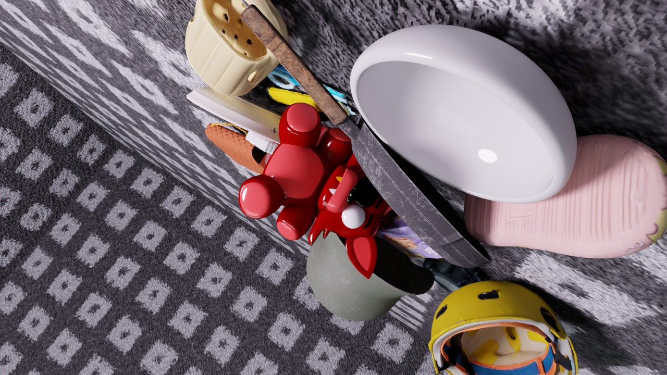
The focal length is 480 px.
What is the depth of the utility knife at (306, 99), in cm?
62.1
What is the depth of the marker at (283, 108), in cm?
66.9
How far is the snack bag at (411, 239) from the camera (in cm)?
73.5
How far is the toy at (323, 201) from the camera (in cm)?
60.7
